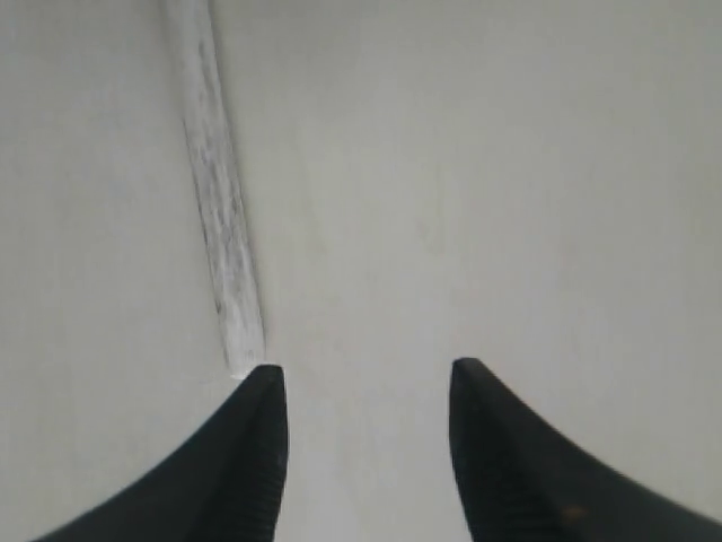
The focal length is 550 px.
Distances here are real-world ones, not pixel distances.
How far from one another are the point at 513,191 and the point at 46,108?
17.0 cm

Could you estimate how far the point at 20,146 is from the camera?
180 millimetres

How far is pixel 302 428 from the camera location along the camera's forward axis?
205 mm

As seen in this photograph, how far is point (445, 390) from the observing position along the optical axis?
220mm

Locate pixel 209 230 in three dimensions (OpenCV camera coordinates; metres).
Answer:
(-0.052, -0.006, 0.194)

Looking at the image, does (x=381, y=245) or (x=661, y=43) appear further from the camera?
(x=661, y=43)

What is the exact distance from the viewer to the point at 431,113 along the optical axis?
0.704 feet

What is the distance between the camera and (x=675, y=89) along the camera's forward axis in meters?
0.244

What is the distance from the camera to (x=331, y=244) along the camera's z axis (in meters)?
0.205

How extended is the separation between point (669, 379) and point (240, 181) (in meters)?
0.204

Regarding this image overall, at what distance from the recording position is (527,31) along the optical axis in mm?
225

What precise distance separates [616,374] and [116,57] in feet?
0.757

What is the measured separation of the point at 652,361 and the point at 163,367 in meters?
0.203

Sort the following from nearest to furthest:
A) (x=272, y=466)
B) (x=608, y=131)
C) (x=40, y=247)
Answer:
(x=272, y=466) < (x=40, y=247) < (x=608, y=131)

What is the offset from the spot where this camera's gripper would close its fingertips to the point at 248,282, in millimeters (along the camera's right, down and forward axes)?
(-41, -22, 78)

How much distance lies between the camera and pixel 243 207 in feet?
0.647

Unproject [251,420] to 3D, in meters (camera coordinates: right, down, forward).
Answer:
(-0.018, 0.028, 0.092)

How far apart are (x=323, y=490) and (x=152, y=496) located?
0.490ft

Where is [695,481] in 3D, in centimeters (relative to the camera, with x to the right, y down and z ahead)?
(15.3, 10.6, 25.5)

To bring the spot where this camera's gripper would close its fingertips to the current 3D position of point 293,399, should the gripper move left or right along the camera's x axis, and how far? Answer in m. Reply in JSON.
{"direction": "left", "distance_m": 0.026}

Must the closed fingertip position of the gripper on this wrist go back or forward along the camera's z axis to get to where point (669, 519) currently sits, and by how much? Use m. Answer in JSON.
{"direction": "back", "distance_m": 0.057}

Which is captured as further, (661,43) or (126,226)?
(661,43)

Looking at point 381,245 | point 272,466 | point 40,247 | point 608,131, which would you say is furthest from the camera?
point 608,131

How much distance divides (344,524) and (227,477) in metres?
0.154

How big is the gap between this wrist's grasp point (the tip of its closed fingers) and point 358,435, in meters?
0.098

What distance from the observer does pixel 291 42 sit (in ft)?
0.657

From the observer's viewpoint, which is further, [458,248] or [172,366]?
[458,248]
